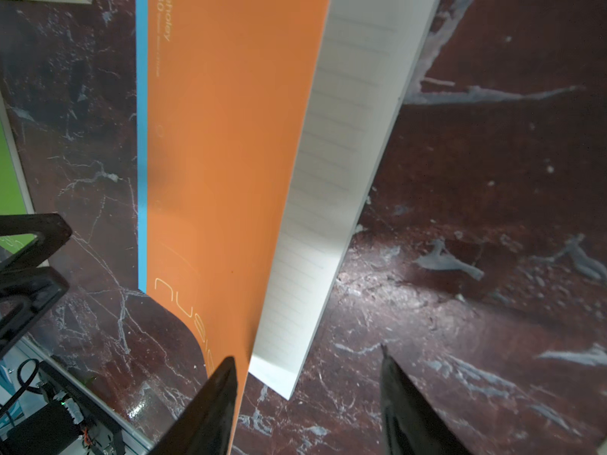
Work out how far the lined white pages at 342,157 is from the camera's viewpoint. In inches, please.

4.6 inches

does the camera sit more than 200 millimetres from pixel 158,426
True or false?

true

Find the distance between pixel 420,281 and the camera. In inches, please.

4.6 inches

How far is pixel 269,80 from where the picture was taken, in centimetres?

12.2 centimetres

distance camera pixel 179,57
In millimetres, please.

142 millimetres

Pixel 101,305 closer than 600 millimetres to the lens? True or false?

true

